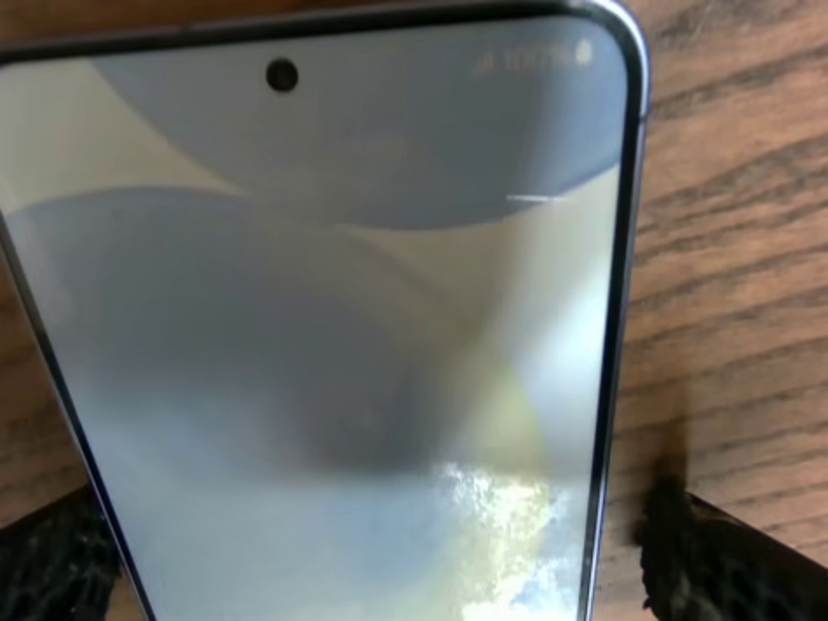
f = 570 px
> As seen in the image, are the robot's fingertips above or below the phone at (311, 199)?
below
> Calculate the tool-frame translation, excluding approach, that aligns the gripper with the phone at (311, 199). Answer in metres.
left by 0.008 and up by 0.055
